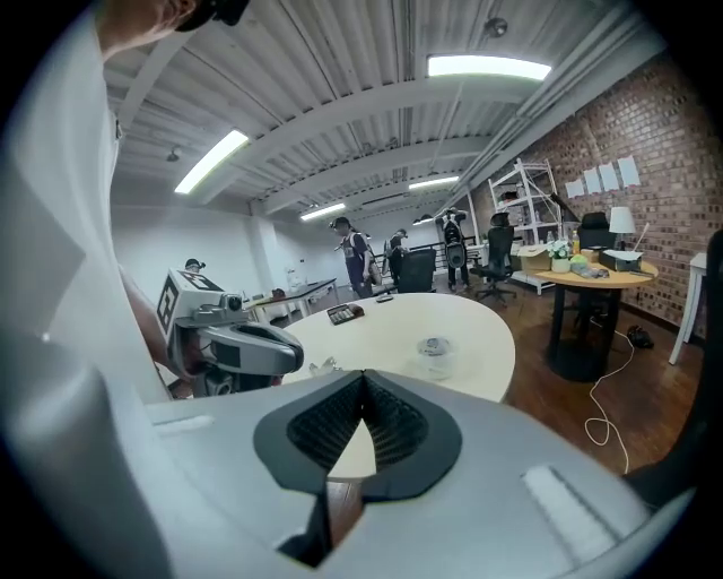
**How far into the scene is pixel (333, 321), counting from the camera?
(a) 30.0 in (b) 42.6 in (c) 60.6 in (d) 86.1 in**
(a)

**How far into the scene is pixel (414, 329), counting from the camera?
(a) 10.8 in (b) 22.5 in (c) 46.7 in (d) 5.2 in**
(b)

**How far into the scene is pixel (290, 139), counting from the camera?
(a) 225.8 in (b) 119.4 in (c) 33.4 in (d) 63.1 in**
(d)

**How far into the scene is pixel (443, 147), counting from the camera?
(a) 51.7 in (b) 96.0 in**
(b)

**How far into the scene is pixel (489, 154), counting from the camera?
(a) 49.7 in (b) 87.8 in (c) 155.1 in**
(b)

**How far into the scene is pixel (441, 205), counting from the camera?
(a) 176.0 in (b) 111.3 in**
(a)

